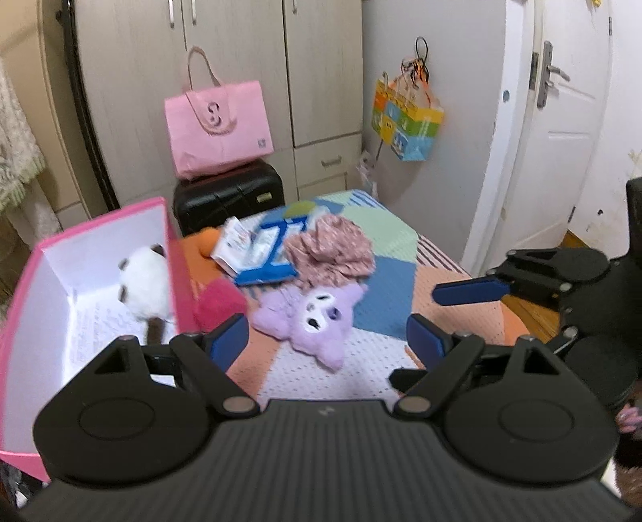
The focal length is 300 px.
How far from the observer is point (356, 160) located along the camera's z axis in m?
1.384

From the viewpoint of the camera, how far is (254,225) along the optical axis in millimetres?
471

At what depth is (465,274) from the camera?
0.371 meters

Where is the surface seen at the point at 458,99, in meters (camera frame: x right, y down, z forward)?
(0.416, -0.460, 0.781)

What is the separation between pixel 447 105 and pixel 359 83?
48.1 centimetres

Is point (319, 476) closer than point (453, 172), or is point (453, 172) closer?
point (319, 476)

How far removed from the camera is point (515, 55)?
1.899 feet

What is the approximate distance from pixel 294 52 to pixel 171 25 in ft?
1.547

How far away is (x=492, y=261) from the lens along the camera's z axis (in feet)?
3.514

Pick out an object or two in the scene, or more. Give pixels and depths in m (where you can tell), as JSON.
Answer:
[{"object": "pink patterned cloth", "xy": [333, 253], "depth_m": 0.335}, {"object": "blue-and-white packet", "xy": [261, 253], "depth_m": 0.389}, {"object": "purple plush", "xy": [313, 317], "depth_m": 0.284}, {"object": "pink box", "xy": [177, 257]}, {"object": "white plush", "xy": [145, 281], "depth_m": 0.291}]

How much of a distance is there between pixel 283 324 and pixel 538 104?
958 mm

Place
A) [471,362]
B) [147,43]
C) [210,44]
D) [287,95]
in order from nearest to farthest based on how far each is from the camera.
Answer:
[471,362]
[147,43]
[210,44]
[287,95]

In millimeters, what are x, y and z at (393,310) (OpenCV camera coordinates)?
(79, 71, 331)

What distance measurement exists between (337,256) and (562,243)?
176.2 centimetres

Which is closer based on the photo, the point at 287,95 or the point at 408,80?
the point at 408,80

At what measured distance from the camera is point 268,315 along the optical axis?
289 mm

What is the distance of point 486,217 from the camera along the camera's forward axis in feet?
3.026

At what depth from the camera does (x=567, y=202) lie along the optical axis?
114.9 cm
